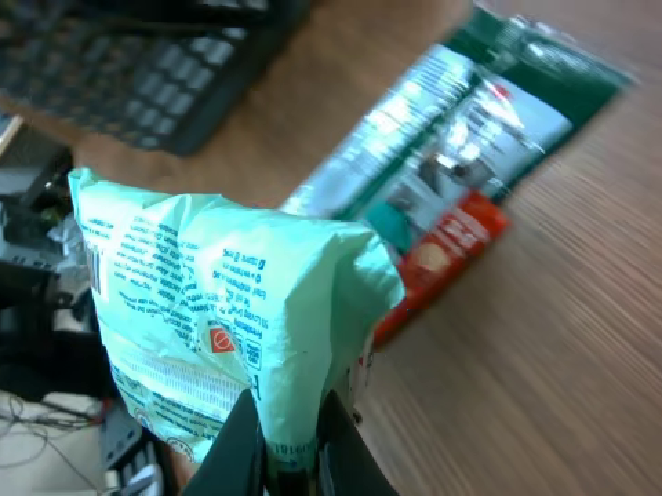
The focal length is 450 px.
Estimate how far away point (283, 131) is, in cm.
46.0
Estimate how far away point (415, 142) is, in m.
0.328
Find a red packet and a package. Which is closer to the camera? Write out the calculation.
Red packet: at (472, 225), depth ≈ 28.3 cm
Package: at (246, 294), depth ≈ 8.1 cm
Compare the depths: 8.1 < 28.3
Closer: package
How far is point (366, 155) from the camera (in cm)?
35.7
